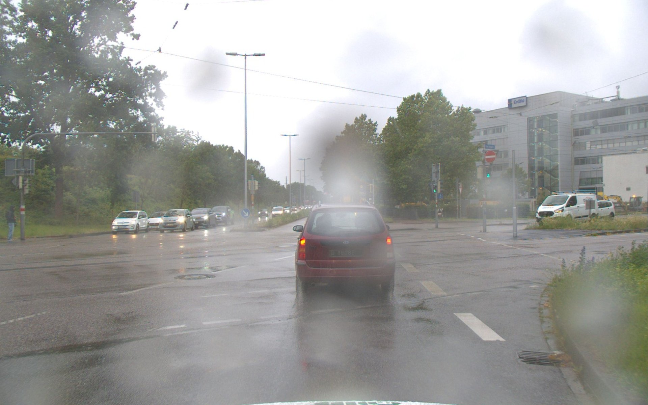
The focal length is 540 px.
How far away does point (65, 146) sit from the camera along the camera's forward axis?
39.9m

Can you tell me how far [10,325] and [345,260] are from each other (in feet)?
15.2

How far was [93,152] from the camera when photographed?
3989 centimetres

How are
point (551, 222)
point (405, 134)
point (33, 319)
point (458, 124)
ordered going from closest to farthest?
point (33, 319)
point (551, 222)
point (458, 124)
point (405, 134)

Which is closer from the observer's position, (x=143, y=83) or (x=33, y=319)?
(x=33, y=319)

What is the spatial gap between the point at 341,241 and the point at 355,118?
219 ft

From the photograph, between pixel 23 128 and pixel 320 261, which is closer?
pixel 320 261

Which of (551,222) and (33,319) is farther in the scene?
(551,222)

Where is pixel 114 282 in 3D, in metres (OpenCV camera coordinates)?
(-4.31, 1.59, 10.92)

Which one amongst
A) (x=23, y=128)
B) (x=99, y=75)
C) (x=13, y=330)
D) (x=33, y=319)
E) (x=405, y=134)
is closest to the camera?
(x=13, y=330)

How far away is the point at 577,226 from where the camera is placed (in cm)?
2807

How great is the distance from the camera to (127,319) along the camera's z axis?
7460 mm

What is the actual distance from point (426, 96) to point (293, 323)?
6695cm

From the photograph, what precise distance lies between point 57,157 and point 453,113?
45.9m

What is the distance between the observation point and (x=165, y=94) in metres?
48.4

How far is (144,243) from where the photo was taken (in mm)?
22814

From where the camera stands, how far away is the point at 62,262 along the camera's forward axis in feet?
50.1

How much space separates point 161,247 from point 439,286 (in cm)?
1343

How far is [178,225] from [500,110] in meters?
21.5

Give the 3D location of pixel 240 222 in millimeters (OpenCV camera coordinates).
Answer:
(-5395, 1365, 33154)

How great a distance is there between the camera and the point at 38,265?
47.2ft

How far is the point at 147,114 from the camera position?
48020 millimetres

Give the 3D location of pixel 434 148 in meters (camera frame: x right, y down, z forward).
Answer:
(13.16, -6.03, 67.87)
